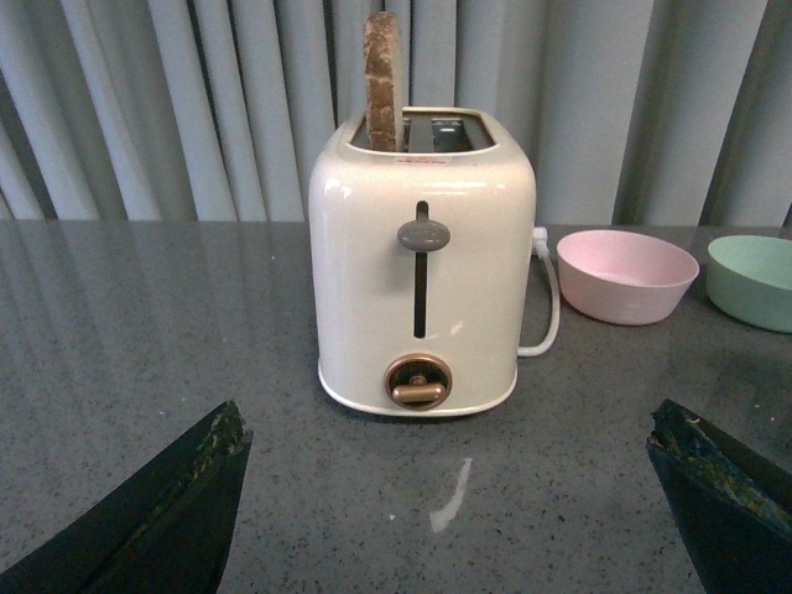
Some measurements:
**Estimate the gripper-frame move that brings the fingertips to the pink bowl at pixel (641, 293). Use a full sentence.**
In gripper coordinates, the offset from the fingertips to the pink bowl at pixel (641, 293) is 18.7 cm to the right, 11.9 cm down and 26.5 cm forward.

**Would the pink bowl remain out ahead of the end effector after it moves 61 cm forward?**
No

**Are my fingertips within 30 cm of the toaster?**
Yes

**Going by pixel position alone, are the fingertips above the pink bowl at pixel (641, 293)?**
No.

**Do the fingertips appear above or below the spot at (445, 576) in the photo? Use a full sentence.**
In the photo, the fingertips are above the spot at (445, 576).

